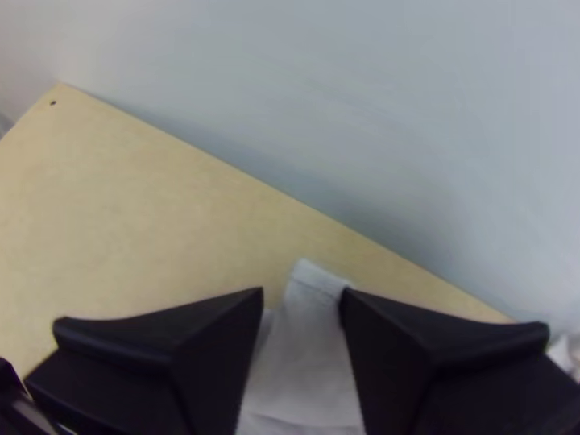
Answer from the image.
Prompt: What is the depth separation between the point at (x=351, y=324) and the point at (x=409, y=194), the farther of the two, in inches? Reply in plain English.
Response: It's 4.7 in deeper.

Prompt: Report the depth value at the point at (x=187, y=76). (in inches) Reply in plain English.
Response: Depth: 7.0 in.

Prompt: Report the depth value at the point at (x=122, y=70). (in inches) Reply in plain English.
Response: Its depth is about 7.1 in.

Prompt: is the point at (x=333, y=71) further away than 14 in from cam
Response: no

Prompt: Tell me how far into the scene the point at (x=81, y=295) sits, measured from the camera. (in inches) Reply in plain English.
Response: That's 5.2 in.

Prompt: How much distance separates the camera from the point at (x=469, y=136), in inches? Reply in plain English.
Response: Approximately 6.1 in.

